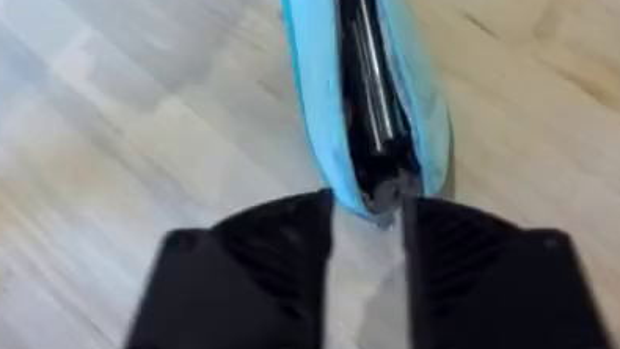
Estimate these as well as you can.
Say the depth of the slit at 363,52.
Answer:
37.3 cm
dist the spot at 179,219 to the slit at 363,52?
Answer:
17.5 cm
Estimate the real-world distance between the spot at 536,217 and the spot at 466,35.
Answer:
14.1 cm
What's the distance to the spot at 590,148 from the camera position?
Answer:
37.5 cm
In this picture, how far from the camera is the spot at 539,102?
Answer:
38.9 cm
What is the depth value of the spot at 33,255?
Answer:
43.4 cm
